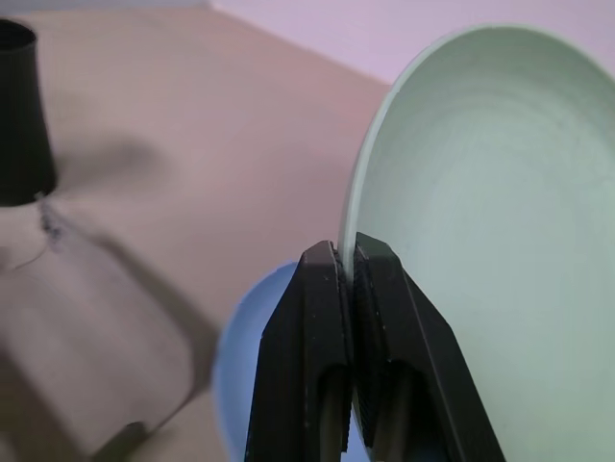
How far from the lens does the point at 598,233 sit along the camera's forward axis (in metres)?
0.163

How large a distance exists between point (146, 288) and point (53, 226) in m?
0.097

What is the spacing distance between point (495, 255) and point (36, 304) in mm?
269

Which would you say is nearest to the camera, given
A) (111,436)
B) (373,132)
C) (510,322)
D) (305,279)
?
(305,279)

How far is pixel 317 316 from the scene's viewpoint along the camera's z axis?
6.6 centimetres

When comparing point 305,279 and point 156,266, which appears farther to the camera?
point 156,266

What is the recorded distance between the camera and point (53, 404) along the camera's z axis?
20.3 cm

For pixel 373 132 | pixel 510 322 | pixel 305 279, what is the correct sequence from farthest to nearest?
pixel 510 322 → pixel 373 132 → pixel 305 279

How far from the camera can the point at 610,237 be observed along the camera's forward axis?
165 millimetres

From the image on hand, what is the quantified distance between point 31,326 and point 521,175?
0.281 meters

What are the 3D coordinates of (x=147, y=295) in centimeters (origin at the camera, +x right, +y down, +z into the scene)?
(-11.0, 4.6, 26.7)

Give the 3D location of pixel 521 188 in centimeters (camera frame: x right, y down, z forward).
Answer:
(8.7, -1.7, 14.9)

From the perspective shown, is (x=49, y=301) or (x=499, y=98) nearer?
(x=499, y=98)

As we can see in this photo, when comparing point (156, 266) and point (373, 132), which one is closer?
point (373, 132)

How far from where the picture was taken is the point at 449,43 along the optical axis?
11.6 centimetres

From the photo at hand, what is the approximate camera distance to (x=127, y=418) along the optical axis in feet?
0.679

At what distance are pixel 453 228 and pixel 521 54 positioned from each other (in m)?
0.070

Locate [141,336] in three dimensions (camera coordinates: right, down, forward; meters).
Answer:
(-0.104, 0.068, 0.244)

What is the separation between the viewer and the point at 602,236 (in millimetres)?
164

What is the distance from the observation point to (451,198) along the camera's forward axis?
0.437ft

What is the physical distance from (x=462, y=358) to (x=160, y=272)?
0.259 metres

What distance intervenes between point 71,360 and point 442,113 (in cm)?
23.9

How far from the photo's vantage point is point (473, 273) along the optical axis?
0.131 m
